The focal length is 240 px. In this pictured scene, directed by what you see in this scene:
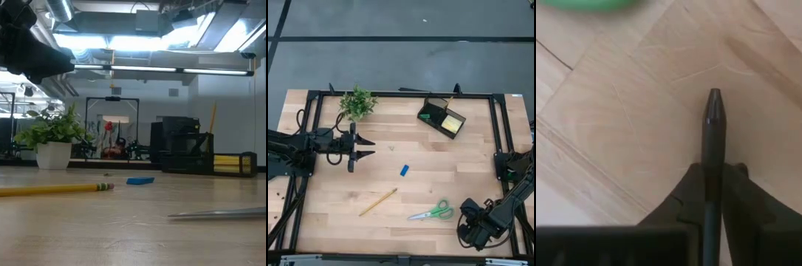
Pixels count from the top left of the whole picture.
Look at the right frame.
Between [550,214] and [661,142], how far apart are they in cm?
5.7

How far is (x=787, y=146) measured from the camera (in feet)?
0.28

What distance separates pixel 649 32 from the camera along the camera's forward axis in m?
0.08

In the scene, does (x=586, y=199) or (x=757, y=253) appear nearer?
(x=757, y=253)

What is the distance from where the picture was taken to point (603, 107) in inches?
3.51

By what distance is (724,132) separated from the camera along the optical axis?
0.09 meters

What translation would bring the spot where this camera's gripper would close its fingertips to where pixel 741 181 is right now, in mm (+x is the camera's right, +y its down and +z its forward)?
(3, -1, -28)

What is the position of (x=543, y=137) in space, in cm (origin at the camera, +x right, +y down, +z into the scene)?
(-4.7, 0.2, 9.4)

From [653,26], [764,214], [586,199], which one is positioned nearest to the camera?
[764,214]

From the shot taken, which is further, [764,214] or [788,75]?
[788,75]

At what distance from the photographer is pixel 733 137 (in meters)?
0.09

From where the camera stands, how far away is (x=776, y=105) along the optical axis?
0.08 meters

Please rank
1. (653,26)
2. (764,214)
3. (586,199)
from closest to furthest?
(764,214), (653,26), (586,199)

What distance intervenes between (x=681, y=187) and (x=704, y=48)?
4.7 cm

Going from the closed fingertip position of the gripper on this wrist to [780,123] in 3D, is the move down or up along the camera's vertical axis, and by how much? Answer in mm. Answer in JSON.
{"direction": "up", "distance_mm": 21}

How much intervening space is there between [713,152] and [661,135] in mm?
20

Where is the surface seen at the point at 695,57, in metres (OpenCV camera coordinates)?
(0.009, -0.026, 0.081)

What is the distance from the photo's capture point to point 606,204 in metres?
0.10

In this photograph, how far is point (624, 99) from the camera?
87mm

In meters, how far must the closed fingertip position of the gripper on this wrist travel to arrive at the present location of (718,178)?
0.02

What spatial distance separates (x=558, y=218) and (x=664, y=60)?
7.8 centimetres

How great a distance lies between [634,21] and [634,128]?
0.04 metres

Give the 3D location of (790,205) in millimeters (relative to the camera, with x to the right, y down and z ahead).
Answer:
(50, 30, 93)

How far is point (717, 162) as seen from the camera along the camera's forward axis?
3.39 inches

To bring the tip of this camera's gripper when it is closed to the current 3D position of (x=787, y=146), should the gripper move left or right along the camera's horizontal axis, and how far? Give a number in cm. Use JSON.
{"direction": "right", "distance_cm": 2.4}

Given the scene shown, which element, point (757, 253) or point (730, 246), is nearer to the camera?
point (757, 253)
